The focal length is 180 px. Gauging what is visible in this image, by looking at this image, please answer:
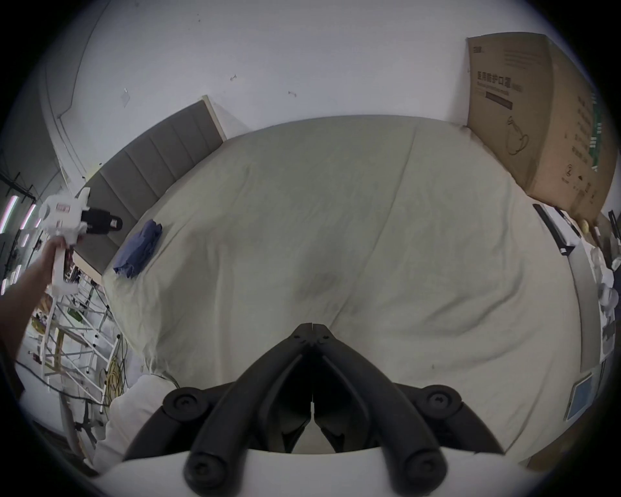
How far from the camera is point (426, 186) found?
319 mm

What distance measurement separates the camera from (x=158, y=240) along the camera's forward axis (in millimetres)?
446

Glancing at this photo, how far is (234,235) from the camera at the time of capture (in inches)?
13.96

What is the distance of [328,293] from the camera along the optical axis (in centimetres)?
23.7

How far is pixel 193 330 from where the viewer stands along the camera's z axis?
0.243m

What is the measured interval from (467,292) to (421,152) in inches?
16.12

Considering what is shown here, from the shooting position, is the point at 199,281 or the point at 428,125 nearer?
the point at 199,281

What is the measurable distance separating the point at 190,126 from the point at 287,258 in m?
1.139

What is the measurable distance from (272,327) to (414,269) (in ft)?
0.678

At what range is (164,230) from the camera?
471mm

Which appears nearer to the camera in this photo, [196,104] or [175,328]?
[175,328]

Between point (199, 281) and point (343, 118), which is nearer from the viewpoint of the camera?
point (199, 281)

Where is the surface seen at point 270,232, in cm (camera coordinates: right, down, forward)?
(-7.2, -3.0, 33.2)

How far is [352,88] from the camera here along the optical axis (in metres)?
0.669

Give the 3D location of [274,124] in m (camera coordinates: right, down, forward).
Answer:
(-0.218, -0.760, 0.946)

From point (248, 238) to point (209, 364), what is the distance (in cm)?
22.9

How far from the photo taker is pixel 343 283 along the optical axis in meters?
0.240

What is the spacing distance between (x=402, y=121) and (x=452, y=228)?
665 millimetres

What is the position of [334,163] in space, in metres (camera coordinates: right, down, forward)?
(0.064, -0.221, 0.442)

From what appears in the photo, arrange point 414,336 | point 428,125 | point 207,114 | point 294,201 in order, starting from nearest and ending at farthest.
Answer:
point 414,336, point 294,201, point 428,125, point 207,114

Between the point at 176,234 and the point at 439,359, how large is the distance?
62.1 cm

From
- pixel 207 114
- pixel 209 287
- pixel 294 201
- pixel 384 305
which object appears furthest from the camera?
pixel 207 114

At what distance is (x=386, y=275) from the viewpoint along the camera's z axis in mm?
232
